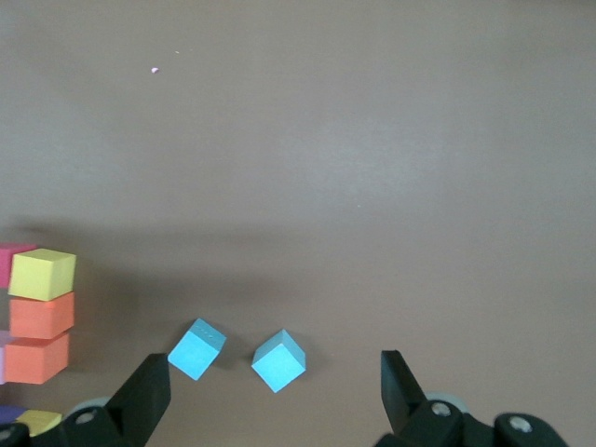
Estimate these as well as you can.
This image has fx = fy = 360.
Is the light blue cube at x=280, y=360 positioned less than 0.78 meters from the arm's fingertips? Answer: yes
